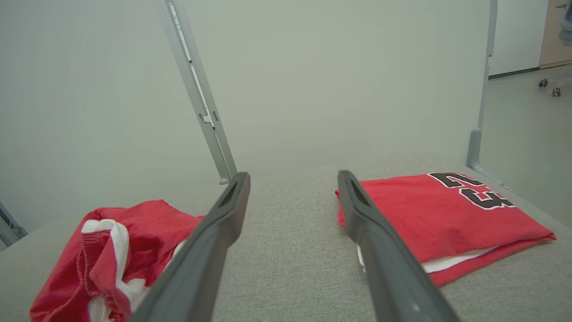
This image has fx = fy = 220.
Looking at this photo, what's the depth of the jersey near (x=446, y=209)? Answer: 26.0 centimeters
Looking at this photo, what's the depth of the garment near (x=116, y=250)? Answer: 20.4 centimeters
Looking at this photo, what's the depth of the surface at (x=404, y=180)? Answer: 32.3 centimeters
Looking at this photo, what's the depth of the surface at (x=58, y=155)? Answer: 83.4 centimeters
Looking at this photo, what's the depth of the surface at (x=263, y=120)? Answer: 80.0 centimeters
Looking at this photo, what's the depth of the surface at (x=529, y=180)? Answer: 86.9 centimeters
